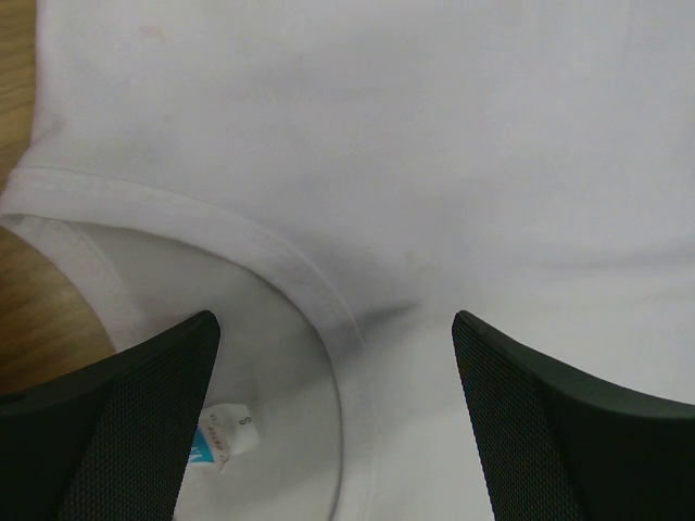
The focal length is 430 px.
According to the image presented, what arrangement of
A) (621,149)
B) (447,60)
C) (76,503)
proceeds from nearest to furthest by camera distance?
(76,503)
(447,60)
(621,149)

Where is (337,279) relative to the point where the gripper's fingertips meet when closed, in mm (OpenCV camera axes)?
(1, -13, 14)

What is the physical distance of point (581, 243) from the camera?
192 mm

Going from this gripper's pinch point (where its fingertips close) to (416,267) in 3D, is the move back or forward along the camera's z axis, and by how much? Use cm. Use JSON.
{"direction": "forward", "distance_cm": 2.3}

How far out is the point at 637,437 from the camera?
0.05m

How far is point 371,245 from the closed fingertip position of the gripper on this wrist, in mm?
34

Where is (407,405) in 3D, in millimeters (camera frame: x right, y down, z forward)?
(25, 60, 182)

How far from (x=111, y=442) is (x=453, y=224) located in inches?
5.38

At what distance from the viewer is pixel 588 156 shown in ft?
0.61

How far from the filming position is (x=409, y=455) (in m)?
0.19

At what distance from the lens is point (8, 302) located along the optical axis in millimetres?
135

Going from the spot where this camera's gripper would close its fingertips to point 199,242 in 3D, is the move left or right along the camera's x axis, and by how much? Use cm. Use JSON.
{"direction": "left", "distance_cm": 4.6}

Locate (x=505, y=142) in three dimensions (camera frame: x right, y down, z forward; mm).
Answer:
(63, -50, 173)

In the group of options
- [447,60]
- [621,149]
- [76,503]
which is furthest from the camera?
[621,149]

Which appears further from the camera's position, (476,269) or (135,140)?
(476,269)

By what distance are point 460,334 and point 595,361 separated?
0.361 feet

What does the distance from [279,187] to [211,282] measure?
42mm

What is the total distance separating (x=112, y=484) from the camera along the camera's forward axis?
85 millimetres

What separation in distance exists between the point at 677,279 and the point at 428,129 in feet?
0.51

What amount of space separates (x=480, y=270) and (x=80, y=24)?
0.540 feet

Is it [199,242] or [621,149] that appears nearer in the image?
[199,242]

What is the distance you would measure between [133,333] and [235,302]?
0.118ft

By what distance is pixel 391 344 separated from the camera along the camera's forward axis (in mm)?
175

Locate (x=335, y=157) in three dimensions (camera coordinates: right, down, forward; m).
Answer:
(-0.006, -0.039, 0.155)

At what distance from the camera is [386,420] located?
0.18 metres

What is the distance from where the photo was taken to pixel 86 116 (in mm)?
131

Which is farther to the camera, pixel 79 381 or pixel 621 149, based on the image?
pixel 621 149
